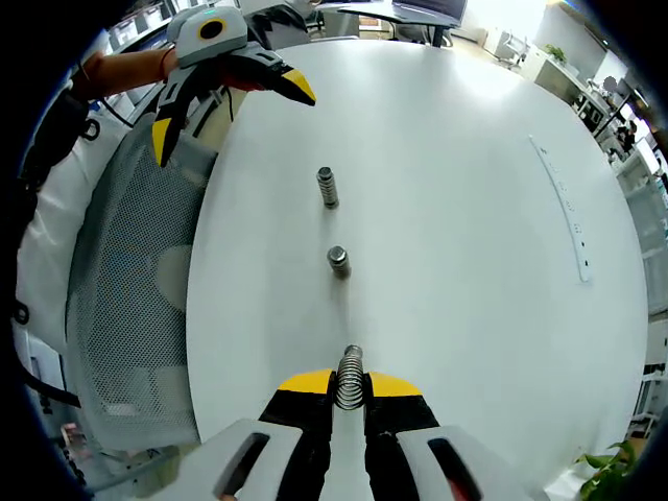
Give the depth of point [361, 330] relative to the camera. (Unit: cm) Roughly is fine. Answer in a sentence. The z-distance from the camera to point [361, 330] is 20 cm.
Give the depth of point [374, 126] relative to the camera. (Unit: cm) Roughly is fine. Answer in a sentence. The z-distance from the camera to point [374, 126] is 27 cm.
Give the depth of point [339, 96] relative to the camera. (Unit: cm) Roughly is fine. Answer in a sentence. The z-distance from the camera to point [339, 96] is 29 cm.
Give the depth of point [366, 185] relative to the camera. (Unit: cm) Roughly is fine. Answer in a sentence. The z-distance from the camera to point [366, 185] is 24 cm.
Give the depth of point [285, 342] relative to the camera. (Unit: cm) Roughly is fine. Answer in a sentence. The z-distance from the camera to point [285, 342] is 20 cm.
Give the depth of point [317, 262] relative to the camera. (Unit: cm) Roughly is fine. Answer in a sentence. The z-distance from the camera to point [317, 262] is 22 cm.
